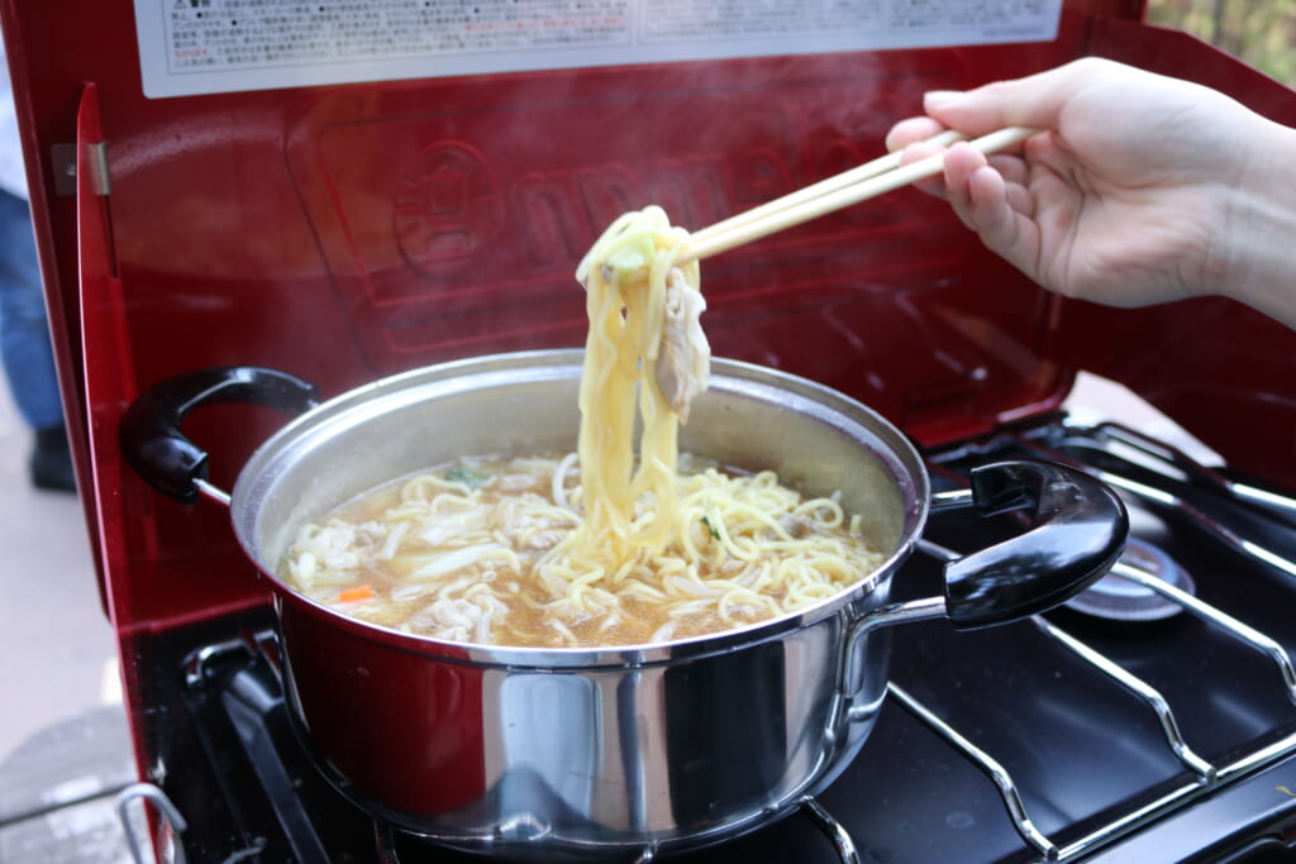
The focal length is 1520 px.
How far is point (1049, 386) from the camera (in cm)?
77.4
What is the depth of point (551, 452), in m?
0.646
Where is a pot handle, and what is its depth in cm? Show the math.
Position in the image: (1016, 561)
Opposite edges: (843, 664), (1113, 491)
Apparent size = sqrt((1113 - 843)**2 + (664 - 491)**2) = 321 px
Physical size ~ 9.4 cm
Depth = focal length * physical size / apparent size = 1520 * 9.4 / 321 = 44.5 cm
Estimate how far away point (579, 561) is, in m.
0.561
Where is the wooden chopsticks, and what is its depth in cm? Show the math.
Position in the image: (833, 194)
Opposite edges: (676, 261), (1033, 128)
Apparent size = sqrt((1033 - 676)**2 + (261 - 128)**2) = 381 px
Physical size ~ 13.7 cm
Depth = focal length * physical size / apparent size = 1520 * 13.7 / 381 = 54.7 cm
